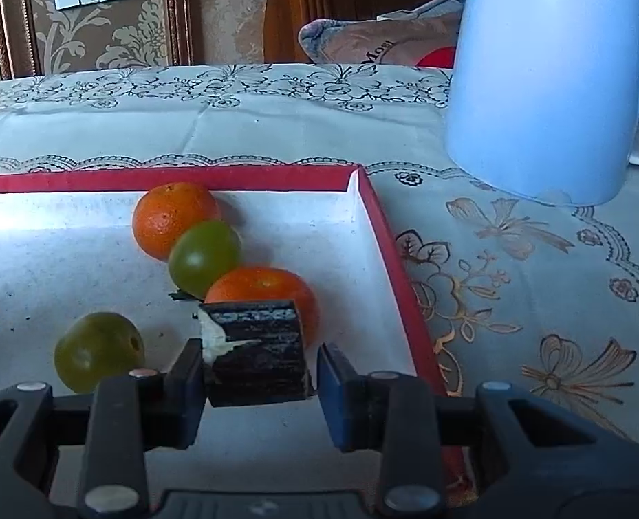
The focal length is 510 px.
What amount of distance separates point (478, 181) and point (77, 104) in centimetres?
38.0

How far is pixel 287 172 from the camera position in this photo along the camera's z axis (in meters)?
0.272

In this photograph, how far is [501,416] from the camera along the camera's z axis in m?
0.080

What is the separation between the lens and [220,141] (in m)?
0.378

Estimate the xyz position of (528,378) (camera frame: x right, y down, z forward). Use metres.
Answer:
(0.089, 0.051, 0.200)

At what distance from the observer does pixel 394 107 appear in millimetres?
450

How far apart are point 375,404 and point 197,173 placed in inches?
7.82

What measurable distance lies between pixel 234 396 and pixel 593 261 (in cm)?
22.9

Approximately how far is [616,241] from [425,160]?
0.149 metres

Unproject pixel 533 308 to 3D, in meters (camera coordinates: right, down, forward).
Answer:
(0.104, 0.025, 0.234)

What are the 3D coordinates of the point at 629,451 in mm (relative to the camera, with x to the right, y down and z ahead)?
(48, 30, 64)

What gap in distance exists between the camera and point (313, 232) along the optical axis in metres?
0.274

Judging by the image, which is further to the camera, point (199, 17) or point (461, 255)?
point (199, 17)

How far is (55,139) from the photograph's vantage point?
38.2 cm

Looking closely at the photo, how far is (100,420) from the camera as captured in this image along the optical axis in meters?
0.075

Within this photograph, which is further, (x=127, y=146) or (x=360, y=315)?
(x=127, y=146)

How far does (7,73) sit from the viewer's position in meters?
0.745

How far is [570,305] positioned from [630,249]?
3.38 inches

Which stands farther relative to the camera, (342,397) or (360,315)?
(360,315)

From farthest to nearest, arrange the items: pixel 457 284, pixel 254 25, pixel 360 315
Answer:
pixel 254 25, pixel 457 284, pixel 360 315

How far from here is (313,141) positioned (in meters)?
0.382

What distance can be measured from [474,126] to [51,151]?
32.4cm

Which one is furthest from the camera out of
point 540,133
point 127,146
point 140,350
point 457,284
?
point 127,146
